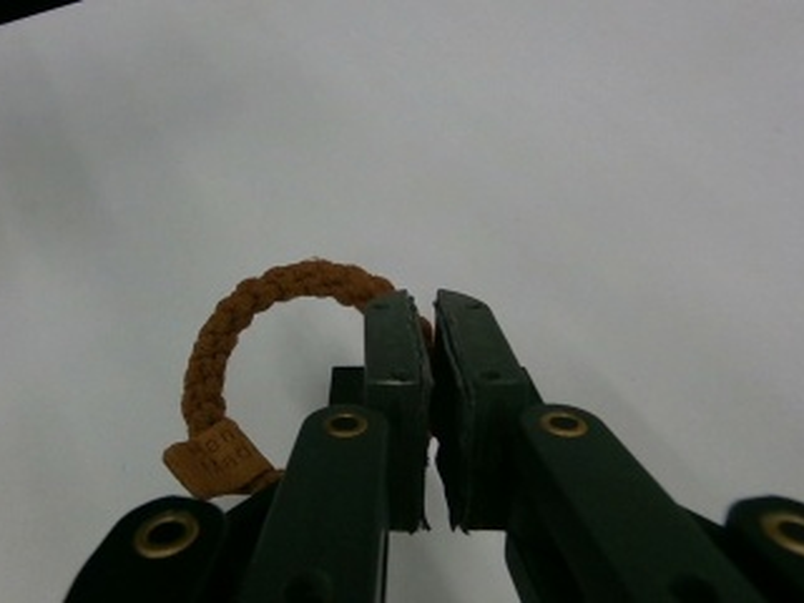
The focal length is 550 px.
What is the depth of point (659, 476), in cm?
13.4
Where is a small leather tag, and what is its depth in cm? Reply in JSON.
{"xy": [214, 463], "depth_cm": 8.1}
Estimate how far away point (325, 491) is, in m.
0.058
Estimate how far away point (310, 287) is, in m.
0.094
